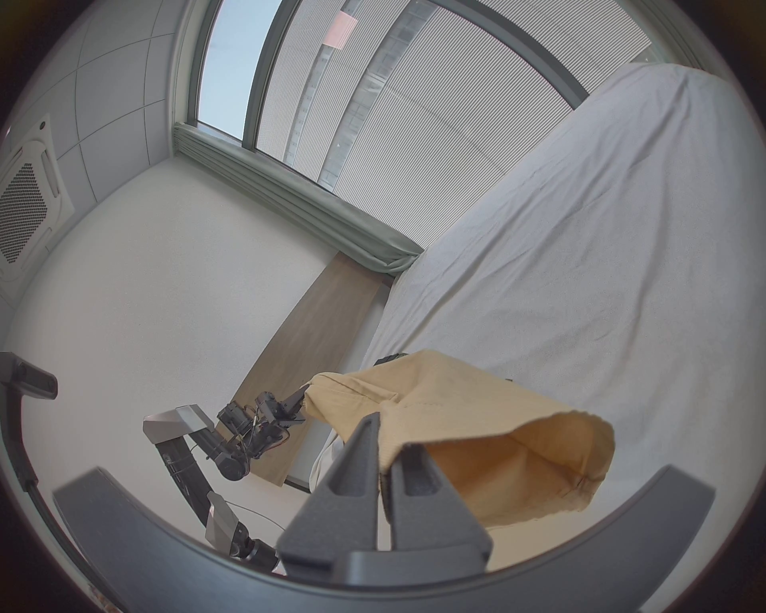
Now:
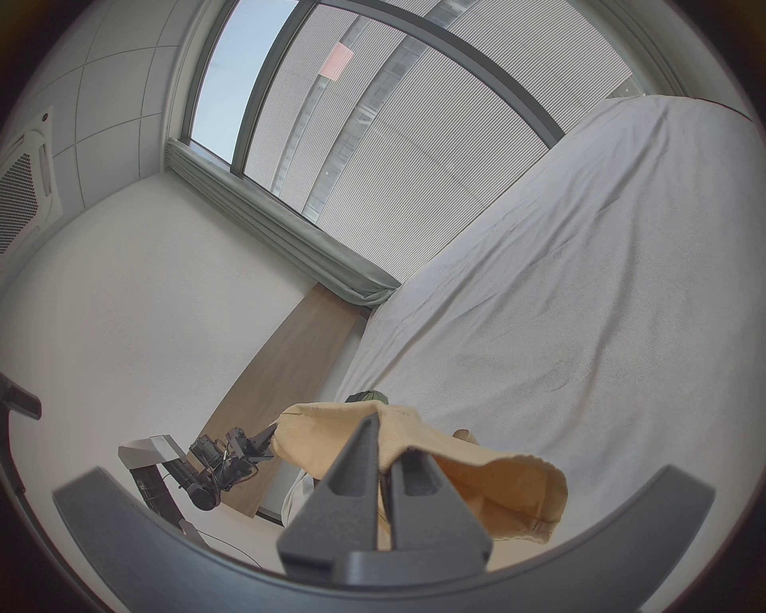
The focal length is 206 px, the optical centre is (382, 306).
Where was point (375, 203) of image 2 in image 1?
[394, 167]
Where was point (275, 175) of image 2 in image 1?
[286, 151]
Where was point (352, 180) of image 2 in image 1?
[370, 145]
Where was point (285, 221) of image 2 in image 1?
[303, 191]
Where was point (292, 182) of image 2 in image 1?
[304, 156]
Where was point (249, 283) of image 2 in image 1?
[270, 256]
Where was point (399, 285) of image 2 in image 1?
[422, 251]
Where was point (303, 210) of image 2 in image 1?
[317, 182]
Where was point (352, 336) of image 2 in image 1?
[375, 304]
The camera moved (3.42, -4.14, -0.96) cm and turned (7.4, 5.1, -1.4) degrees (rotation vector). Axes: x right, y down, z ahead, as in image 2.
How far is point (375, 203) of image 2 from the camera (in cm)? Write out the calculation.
Same point in image 1: (394, 167)
Lens distortion: too large to triangulate
Depth ≈ 122.3 cm
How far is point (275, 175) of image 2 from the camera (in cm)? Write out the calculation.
Same point in image 1: (286, 151)
Lens distortion: too large to triangulate
Depth ≈ 124.6 cm
